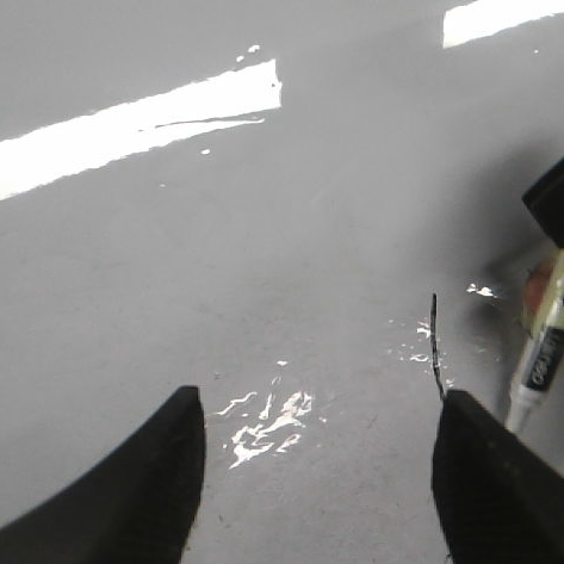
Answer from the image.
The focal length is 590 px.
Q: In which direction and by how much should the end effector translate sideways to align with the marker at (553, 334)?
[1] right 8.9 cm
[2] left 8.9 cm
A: 1
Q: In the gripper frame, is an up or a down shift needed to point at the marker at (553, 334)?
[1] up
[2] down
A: 2
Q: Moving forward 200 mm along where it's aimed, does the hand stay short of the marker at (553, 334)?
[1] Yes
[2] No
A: 2
